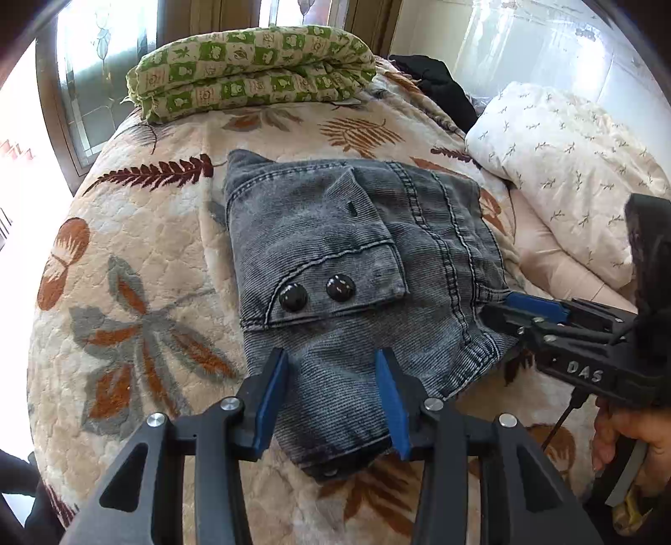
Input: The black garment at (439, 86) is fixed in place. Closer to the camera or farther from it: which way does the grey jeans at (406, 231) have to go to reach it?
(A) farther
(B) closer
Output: A
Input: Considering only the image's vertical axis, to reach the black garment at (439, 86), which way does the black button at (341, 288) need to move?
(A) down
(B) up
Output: B
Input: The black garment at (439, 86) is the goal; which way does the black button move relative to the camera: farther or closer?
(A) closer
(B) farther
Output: B
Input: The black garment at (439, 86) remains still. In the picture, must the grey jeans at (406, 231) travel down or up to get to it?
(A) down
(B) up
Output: B
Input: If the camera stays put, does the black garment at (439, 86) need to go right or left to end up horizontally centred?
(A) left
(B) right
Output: A
